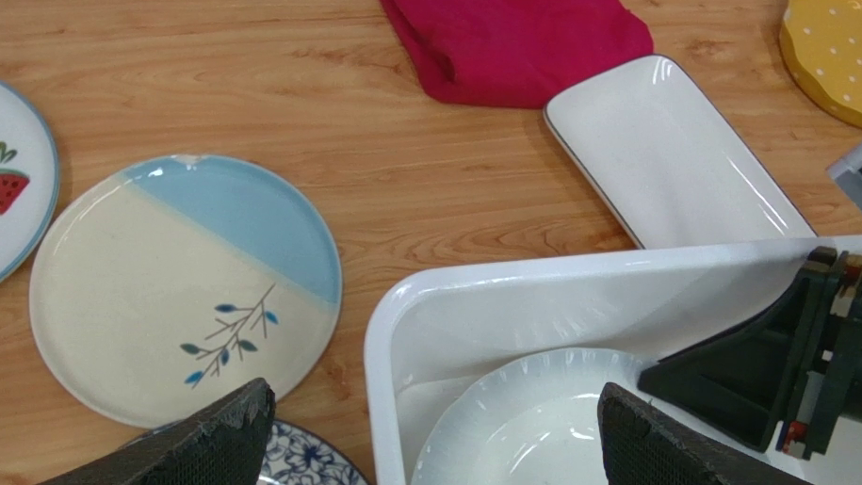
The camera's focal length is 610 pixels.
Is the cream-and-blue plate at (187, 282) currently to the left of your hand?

yep

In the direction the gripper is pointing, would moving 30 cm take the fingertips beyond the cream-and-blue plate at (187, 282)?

yep

